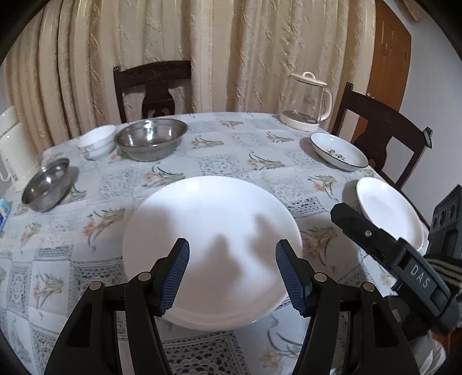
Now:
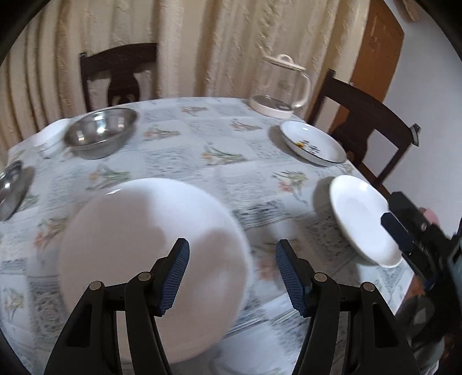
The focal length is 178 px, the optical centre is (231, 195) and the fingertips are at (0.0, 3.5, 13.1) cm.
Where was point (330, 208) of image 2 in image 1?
[357, 205]
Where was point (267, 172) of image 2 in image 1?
[303, 175]
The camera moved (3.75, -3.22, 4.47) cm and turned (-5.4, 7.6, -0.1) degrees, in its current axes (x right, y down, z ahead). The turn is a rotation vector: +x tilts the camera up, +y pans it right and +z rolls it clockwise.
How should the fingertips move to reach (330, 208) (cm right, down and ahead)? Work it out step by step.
In image 1: (357, 205)
Lens distortion: large, but it has little effect on this depth
Without the rotation = (357, 205) rotated by (5.4, -7.6, 0.1) degrees = (324, 188)
Parallax in y = 188 - 208 = -20 px
Pixels from centre = 188 - 195 = -7 px
Depth = (focal length * move down - pixels from centre * move ahead) / parallax = (178 * (-3.22) - (-7) * 4.47) / (-20) = (-573.16 - (-31.29)) / (-20) = -541.87 / (-20) = 27.1 cm
Right of the camera ≈ 17.0 cm
Down from the camera ≈ 2.3 cm
From the fingertips = (right, down, depth) - fingertips = (17.0, 2.3, 27.1) - (0.0, 3.5, 13.1) = (17.0, -1.2, 14.0) cm
Would the fingertips close on that exact spot? no
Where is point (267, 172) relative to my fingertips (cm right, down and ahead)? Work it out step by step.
In image 1: (303, 175)
Lens distortion: small
Without the rotation = (303, 175) rotated by (5.4, -7.6, 0.1) degrees = (278, 159)
Parallax in y = 159 - 172 = -13 px
Pixels from centre = 159 - 195 = -36 px
Depth = (focal length * move down - pixels from centre * move ahead) / parallax = (178 * (-3.22) - (-36) * 4.47) / (-13) = (-573.16 - (-160.92)) / (-13) = -412.24 / (-13) = 31.7 cm
Right of the camera ≈ 6.6 cm
Down from the camera ≈ -4.3 cm
From the fingertips = (right, down, depth) - fingertips = (6.6, -4.3, 31.7) - (0.0, 3.5, 13.1) = (6.6, -7.8, 18.6) cm
Would the fingertips close on that exact spot? no
